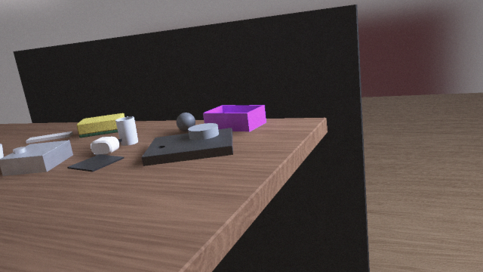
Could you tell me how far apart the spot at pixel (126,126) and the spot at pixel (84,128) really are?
Approx. 16.3 cm.

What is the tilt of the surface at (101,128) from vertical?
Approx. 2°.

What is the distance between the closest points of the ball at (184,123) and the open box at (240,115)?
Approx. 1.9 cm.

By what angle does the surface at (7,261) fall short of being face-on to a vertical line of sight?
Approx. 0°.

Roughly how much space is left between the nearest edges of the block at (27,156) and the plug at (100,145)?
Approx. 4.2 cm.

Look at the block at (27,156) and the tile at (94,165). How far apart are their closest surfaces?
Approx. 3.0 cm.

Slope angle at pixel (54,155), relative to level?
Approx. 90°.

